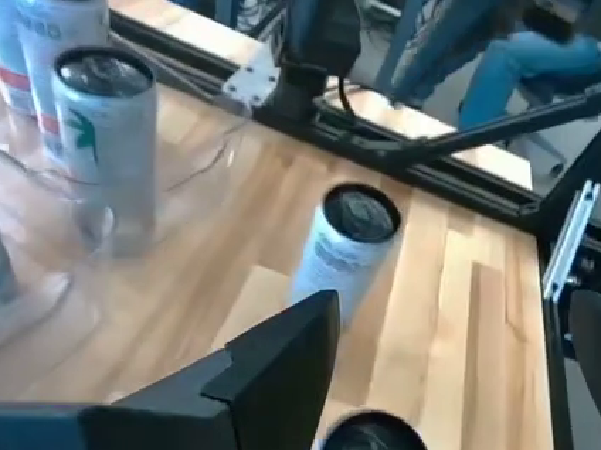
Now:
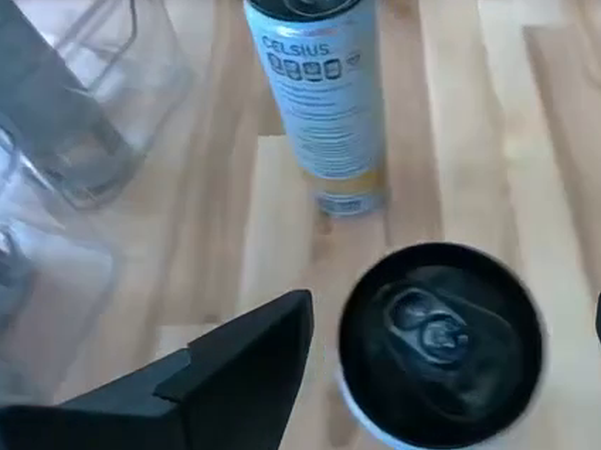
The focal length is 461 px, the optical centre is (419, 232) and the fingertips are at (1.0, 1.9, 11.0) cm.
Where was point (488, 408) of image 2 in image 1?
out of view
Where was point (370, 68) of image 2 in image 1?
[372, 273]
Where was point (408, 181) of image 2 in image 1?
[355, 344]
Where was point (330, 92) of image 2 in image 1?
[342, 278]
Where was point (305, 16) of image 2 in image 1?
[352, 235]
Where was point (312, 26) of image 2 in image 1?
[354, 242]
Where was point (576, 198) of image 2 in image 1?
[470, 403]
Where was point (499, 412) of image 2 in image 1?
out of view
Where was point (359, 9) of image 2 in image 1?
[385, 244]
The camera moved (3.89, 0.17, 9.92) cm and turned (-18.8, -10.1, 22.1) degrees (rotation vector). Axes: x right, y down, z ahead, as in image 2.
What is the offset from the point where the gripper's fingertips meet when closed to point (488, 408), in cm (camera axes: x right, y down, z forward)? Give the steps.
In image 1: out of view, so can't triangulate
Depth ≈ 11.3 cm
Right of the camera = (x - centre x) × depth / focal length = (488 - 419) × 11.3 / 461 = 1.7 cm
Down from the camera = (y - centre y) × depth / focal length = (408 - 232) × 11.3 / 461 = 4.3 cm
Offset = (right, down, depth) - fingertips = (1.7, 4.3, 11.3) - (1.0, 1.9, 11.0) = (0.7, 2.4, 0.3) cm
Is that point where the fingertips would close? no
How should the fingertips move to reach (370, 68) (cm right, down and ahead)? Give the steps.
In image 1: (372, 273)
Lens distortion: small
Corrected for the turn = (372, 273) rotated by (18.8, 10.1, -22.1) degrees = (442, 122)
Shift in x = 442 - 370 = 72 px
Pixels from centre = 442 - 419 = 23 px
Depth = (focal length × move right - pixels from centre × move ahead) / shift = (461 × 3.89 - 23 × 9.92) / 72 = (1793.29 - 228.16) / 72 = 1565.13 / 72 = 21.7 cm
Right of the camera = (x - centre x) × depth / focal length = (370 - 419) × 21.7 / 461 = -2.3 cm
Down from the camera = (y - centre y) × depth / focal length = (68 - 232) × 21.7 / 461 = -7.7 cm
Offset = (right, down, depth) - fingertips = (-2.3, -7.7, 21.7) - (1.0, 1.9, 11.0) = (-3.3, -9.6, 10.7) cm
Is that point where the fingertips would close? no
